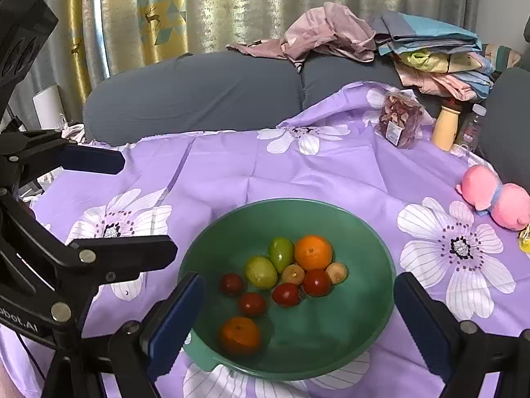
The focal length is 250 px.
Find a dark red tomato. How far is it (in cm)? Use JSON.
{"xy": [286, 293], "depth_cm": 25.6}
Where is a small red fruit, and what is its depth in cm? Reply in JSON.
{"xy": [252, 305], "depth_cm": 24.7}
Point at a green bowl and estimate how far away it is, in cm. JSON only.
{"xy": [308, 339], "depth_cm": 23.5}
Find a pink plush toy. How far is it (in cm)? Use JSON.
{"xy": [508, 202], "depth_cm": 35.6}
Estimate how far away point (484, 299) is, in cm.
26.9
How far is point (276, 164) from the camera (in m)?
0.48
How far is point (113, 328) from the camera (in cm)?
21.7
